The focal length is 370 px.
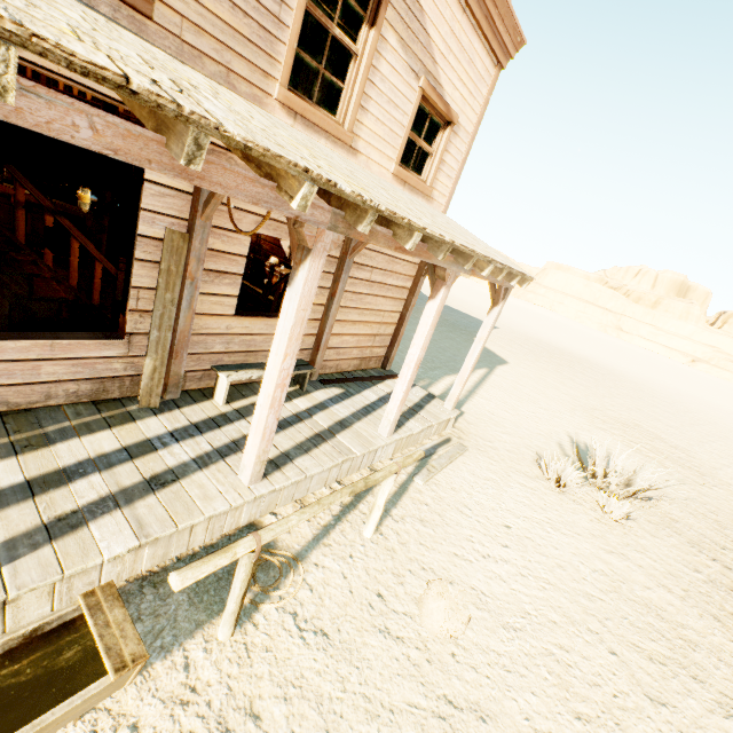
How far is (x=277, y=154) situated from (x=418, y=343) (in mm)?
3465

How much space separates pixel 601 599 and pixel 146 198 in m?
6.92

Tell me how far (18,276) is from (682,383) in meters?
48.0

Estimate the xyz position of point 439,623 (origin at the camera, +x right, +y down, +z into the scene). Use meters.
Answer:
(0.63, 2.21, 3.16)

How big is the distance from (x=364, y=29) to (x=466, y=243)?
297 centimetres

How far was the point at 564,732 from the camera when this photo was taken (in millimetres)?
3004

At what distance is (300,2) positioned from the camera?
3.79 m

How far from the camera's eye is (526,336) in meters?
28.5

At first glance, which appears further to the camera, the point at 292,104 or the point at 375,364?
the point at 375,364

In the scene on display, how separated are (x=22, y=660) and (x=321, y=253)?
10.4 feet

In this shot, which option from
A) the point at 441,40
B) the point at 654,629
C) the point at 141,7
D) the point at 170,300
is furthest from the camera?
the point at 441,40

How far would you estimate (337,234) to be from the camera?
9.87ft

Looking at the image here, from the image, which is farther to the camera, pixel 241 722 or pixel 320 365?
pixel 320 365

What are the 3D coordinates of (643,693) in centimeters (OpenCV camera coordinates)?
(269, 319, 357)

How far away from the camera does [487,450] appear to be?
7.39 metres

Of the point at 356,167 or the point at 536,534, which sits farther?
the point at 536,534

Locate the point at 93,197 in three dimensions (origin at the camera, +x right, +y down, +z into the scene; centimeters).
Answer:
(-415, -257, 557)

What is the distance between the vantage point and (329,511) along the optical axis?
4395 mm

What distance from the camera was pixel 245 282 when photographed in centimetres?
825

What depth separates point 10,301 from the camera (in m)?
3.52

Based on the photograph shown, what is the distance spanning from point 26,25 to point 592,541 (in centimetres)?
749

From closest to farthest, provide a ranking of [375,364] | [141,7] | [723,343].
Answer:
[141,7]
[375,364]
[723,343]

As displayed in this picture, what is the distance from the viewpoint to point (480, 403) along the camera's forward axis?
391 inches
